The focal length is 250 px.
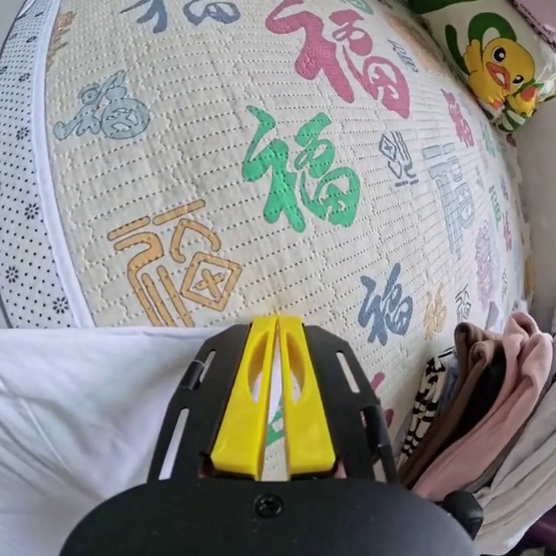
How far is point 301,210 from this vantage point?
18.8 cm

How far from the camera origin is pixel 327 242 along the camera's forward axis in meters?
0.199

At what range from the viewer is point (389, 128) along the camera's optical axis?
0.240 metres

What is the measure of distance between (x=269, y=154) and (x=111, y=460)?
0.253 metres

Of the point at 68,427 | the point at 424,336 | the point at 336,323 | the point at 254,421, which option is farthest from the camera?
the point at 424,336

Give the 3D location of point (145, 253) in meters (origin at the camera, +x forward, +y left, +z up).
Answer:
(0.141, 0.082, 0.017)

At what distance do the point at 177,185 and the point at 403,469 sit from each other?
43.7cm

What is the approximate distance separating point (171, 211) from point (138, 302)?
2.41 inches

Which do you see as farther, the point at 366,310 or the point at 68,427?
the point at 366,310

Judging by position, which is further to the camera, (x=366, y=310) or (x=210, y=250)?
(x=366, y=310)

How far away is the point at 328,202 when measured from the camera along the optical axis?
200mm

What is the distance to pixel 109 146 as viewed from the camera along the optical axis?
0.423 feet

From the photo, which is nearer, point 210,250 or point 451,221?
point 210,250

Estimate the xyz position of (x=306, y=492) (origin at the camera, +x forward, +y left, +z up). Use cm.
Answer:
(4.2, -0.7, -4.8)

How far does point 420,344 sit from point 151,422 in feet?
0.968

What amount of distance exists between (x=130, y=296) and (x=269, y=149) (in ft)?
0.469

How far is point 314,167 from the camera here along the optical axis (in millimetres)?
193

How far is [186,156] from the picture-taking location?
0.152 meters

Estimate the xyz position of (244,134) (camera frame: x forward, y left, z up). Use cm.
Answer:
(16.8, 2.4, 10.8)

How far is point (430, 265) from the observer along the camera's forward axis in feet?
0.883

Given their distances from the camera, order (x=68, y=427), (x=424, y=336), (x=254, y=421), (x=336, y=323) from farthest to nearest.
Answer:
(x=424, y=336) > (x=336, y=323) > (x=68, y=427) > (x=254, y=421)

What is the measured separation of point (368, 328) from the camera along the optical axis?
220 millimetres

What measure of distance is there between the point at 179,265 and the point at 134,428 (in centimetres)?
11.7
